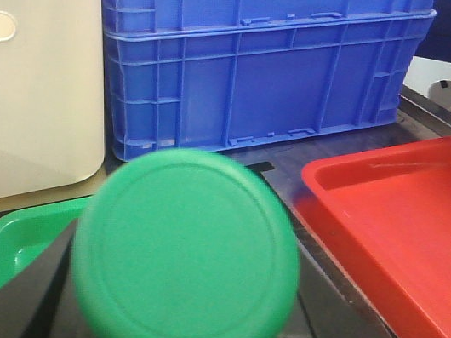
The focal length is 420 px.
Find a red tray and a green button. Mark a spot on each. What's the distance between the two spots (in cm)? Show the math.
Red tray: at (382, 214), depth ~ 45.7 cm
Green button: at (185, 256), depth ~ 7.0 cm
Difference in the image plane ~ 23.2 cm
Depth difference = 45.7 - 7.0 = 38.7 cm
Total distance = sqrt(difference in the image plane**2 + depth difference**2) = sqrt(23.2**2 + 38.7**2) = 45.1 cm
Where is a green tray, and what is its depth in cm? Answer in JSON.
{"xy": [19, 235], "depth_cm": 39.6}
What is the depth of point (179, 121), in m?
0.504
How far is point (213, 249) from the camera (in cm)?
7.1
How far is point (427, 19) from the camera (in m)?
0.534
